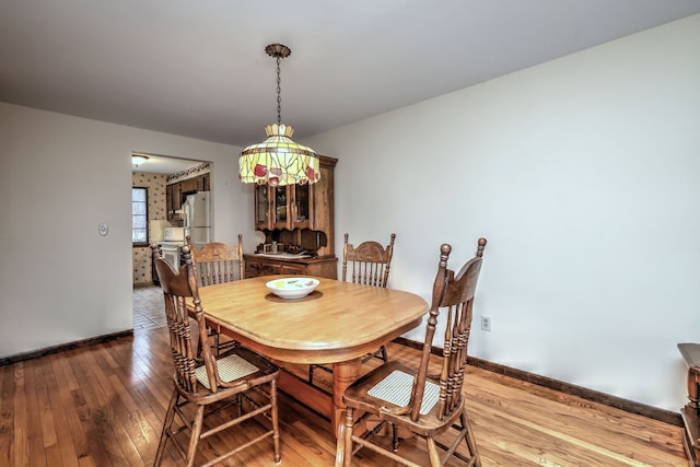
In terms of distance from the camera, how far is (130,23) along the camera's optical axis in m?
1.77

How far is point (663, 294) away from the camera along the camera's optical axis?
1.91 m

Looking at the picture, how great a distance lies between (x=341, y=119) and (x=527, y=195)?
204 cm

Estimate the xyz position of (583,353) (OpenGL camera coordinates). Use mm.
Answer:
(1579, -814, -2168)

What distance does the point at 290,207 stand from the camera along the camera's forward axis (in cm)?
375

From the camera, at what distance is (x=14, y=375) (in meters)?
2.61

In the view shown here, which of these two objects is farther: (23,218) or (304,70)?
(23,218)

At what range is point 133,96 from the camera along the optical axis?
274 cm

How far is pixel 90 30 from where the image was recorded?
1.82m

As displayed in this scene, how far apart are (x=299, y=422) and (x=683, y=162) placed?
270 centimetres

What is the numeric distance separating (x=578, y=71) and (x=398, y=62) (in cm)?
121

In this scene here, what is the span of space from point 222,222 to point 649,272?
14.2 feet

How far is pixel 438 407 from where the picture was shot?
1.26 m

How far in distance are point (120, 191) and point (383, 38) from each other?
323 centimetres

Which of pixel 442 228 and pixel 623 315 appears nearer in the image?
pixel 623 315

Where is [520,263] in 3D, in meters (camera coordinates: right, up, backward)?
(1.30, -0.23, -2.45)

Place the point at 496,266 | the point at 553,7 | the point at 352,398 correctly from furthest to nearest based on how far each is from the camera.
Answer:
the point at 496,266 > the point at 553,7 > the point at 352,398

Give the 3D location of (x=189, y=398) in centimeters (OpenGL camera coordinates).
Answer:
(-69, -71, -138)

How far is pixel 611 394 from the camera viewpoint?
6.78 feet

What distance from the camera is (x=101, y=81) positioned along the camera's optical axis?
245 cm

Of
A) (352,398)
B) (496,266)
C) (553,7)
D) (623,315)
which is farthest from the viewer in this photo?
(496,266)

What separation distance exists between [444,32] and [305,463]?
248 centimetres

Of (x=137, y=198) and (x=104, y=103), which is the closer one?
(x=104, y=103)
